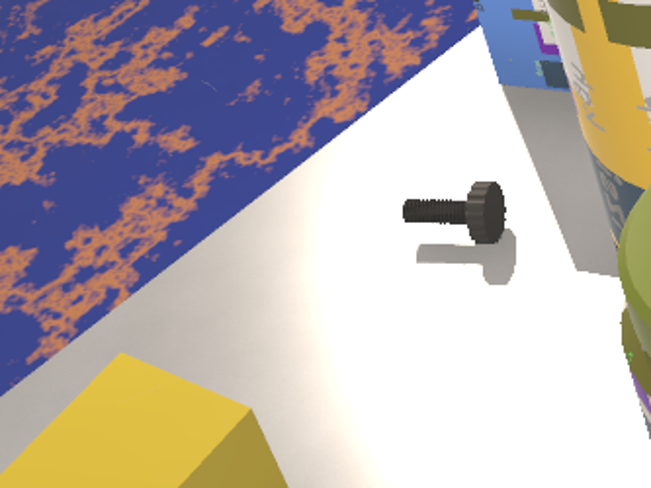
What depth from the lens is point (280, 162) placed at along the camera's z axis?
5.631ft

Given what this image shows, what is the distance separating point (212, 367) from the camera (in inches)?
23.15

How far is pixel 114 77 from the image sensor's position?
1.91m

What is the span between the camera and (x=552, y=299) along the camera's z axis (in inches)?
22.30

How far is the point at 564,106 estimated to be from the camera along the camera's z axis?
63.2cm

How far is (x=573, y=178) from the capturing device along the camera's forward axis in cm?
60.4

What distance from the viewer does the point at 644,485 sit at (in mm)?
505
